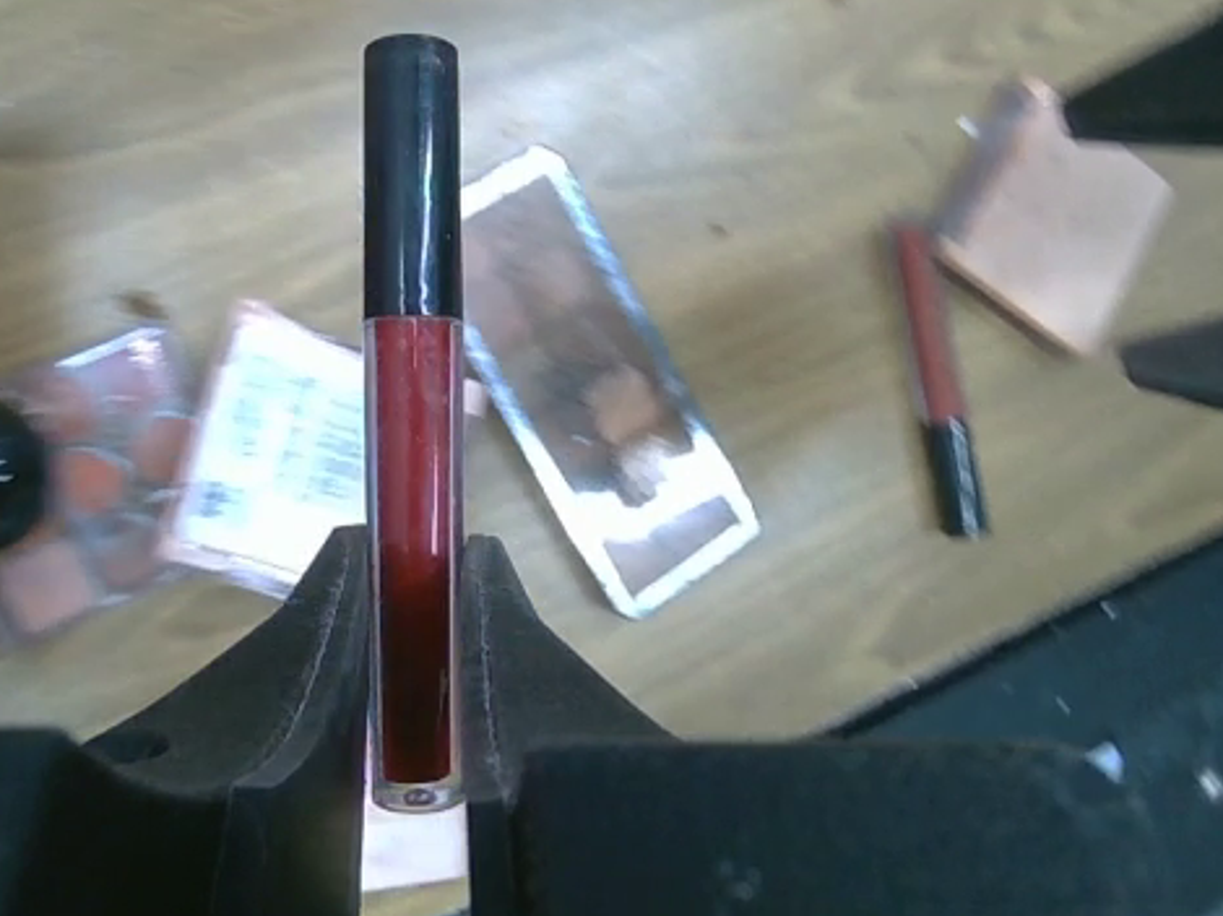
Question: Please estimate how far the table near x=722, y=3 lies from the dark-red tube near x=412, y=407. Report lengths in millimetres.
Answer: 231 millimetres

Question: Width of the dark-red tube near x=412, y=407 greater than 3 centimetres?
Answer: no

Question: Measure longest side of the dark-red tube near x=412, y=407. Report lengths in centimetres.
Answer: 10.1 centimetres

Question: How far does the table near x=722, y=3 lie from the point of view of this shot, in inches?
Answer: 12.1 inches

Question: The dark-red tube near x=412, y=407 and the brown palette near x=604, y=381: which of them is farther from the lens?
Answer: the brown palette

